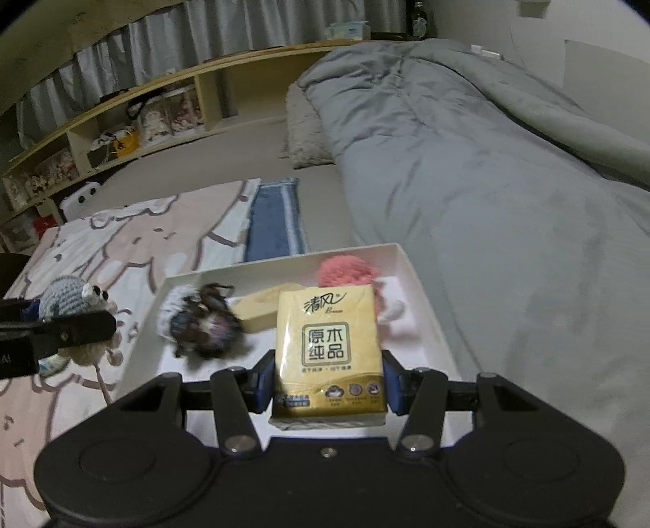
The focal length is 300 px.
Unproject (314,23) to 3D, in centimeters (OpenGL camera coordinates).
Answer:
(-7.8, 114.6, -97.4)

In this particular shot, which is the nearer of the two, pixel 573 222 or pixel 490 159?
pixel 573 222

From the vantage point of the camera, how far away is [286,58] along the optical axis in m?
1.03

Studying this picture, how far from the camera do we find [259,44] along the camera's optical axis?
1.02 meters

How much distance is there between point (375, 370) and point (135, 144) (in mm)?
1441

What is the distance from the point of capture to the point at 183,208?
586mm

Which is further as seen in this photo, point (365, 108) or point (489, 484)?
point (365, 108)

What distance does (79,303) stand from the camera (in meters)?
0.13

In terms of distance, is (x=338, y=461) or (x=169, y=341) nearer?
(x=338, y=461)

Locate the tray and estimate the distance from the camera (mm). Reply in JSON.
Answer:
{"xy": [419, 294], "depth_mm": 302}

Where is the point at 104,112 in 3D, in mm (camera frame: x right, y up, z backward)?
(-1150, 857, -1021)

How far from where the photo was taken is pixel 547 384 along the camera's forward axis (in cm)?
14.9

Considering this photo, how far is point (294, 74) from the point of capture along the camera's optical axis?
3.564 feet

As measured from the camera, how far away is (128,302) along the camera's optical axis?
15.69 inches

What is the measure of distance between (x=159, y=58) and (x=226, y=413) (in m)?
1.61

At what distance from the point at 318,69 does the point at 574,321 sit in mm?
790

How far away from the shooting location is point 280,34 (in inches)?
38.30

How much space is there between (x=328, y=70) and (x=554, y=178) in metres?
0.62
